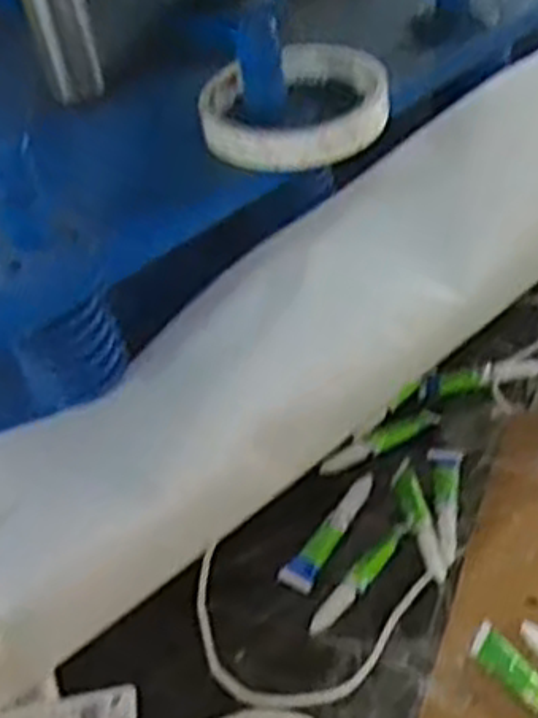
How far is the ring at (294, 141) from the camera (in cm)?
49.7
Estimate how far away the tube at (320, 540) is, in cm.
59.7
